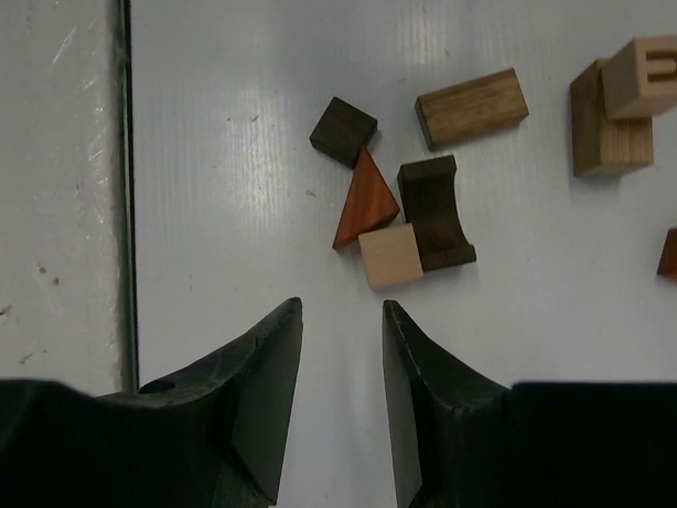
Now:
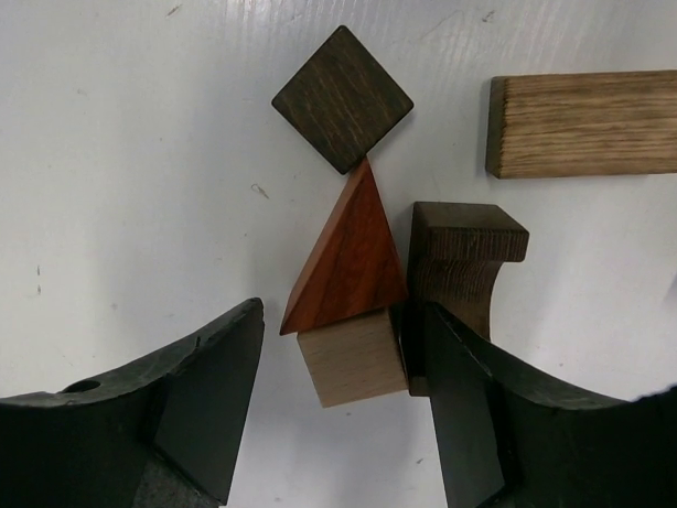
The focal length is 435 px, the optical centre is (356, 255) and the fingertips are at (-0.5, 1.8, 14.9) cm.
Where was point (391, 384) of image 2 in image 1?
[412, 262]
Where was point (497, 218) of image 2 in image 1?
[438, 157]
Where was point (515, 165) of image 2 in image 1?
[438, 134]
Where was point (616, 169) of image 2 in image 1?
[492, 122]
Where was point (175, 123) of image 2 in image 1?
[261, 170]
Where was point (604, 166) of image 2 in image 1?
[484, 122]
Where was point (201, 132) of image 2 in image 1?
[275, 171]
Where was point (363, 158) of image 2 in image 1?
[360, 151]
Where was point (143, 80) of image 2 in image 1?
[244, 154]
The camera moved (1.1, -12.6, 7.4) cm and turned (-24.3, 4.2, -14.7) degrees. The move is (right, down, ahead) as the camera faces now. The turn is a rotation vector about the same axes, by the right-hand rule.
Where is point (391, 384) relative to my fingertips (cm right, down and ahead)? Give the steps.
In image 1: (412, 262)
Lens distortion: small
Without the rotation = (412, 262) rotated by (24.3, -4.2, 14.7) degrees = (404, 81)
Parallax in y = 81 − 384 = -303 px
Pixels from centre = 81 − 255 = -174 px
Depth = (focal length × move down − pixels from centre × move ahead) ÷ parallax = (435 × (-12.6) − (-174) × 7.4) ÷ (-303) = (-5481 − (-1287.6)) ÷ (-303) = -4193.4 ÷ (-303) = 13.8 cm
Right of the camera = (x − centre x) × depth ÷ focal length = (391 − 356) × 13.8 ÷ 435 = 1.1 cm
Down from the camera = (y − centre y) × depth ÷ focal length = (384 − 255) × 13.8 ÷ 435 = 4.1 cm
From the fingertips = (right, down, depth) − fingertips = (1.1, 4.1, 13.8) − (-0.5, 1.8, 14.9) = (1.6, 2.3, -1.1) cm
Would the fingertips close on that exact spot? yes
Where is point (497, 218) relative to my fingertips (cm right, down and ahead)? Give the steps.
In image 1: (438, 157)
Lens distortion: small
Without the rotation = (438, 157) rotated by (24.3, -4.2, 14.7) degrees = (471, -39)
Parallax in y = -39 − 218 = -257 px
Pixels from centre = -39 − 255 = -294 px
Depth = (focal length × move down − pixels from centre × move ahead) ÷ parallax = (435 × (-12.6) − (-294) × 7.4) ÷ (-257) = (-5481 − (-2175.6)) ÷ (-257) = -3305.4 ÷ (-257) = 12.9 cm
Right of the camera = (x − centre x) × depth ÷ focal length = (497 − 356) × 12.9 ÷ 435 = 4.2 cm
Down from the camera = (y − centre y) × depth ÷ focal length = (218 − 255) × 12.9 ÷ 435 = -1.1 cm
From the fingertips = (right, down, depth) − fingertips = (4.2, -1.1, 12.9) − (-0.5, 1.8, 14.9) = (4.7, -2.9, -2.0) cm
Would the fingertips close on that exact spot? no
